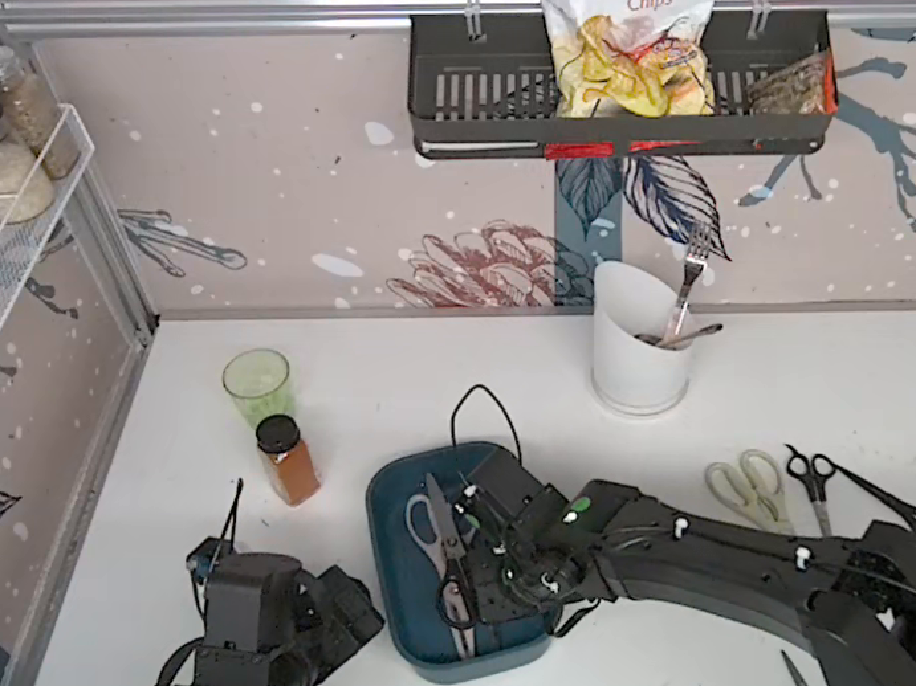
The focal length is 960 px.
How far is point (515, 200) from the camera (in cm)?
116.1
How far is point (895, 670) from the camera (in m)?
0.540
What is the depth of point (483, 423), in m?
0.827
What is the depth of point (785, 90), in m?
0.904
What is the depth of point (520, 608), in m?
0.844
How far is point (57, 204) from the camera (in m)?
0.889
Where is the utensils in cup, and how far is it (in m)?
(696, 239), 1.218 m
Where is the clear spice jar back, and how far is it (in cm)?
(27, 110), 86.0 cm
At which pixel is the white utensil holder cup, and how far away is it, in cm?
(640, 364), 106.0 cm
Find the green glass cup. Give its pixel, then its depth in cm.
(259, 380), 111.5 cm
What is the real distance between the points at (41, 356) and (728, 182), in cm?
81.6
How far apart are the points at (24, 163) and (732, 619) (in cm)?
71.5
